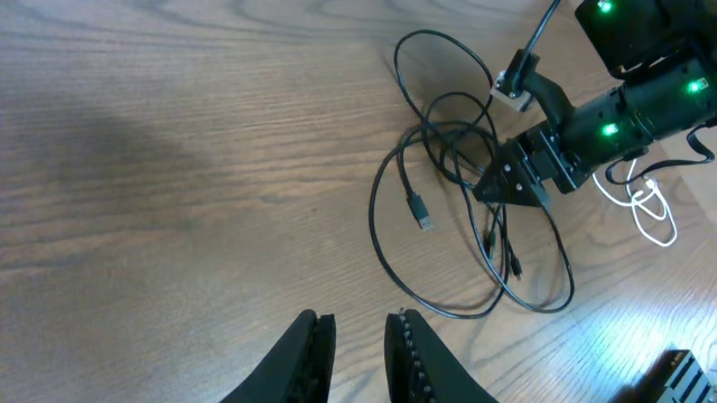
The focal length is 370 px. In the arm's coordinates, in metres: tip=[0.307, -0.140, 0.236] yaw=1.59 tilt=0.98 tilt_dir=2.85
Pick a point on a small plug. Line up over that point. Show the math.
Small plug: at (419, 211)
Where the gripper would land: (233, 360)
Offset right in the picture ≈ 0.181 m
Offset up in the picture ≈ 0.165 m
Picture right, in the arm's axes = (cos(yaw), sin(yaw)) = (cos(1.59), sin(1.59)) = (-0.019, 1.000)
Picture up, in the arm's axes = (-sin(yaw), cos(yaw)) = (-1.000, -0.019)
Move = offset right × picture right + offset up × picture up = 0.181 × (-0.019, 1.000) + 0.165 × (-1.000, -0.019) = (-0.168, 0.178) m
New position = tip + move = (0.307, -0.140) + (-0.168, 0.178) = (0.139, 0.038) m
Length of the move = √((-0.168)² + 0.178²) = 0.245 m
Lined up to begin with (within 0.02 m)? 0.245 ≥ 0.02, so no
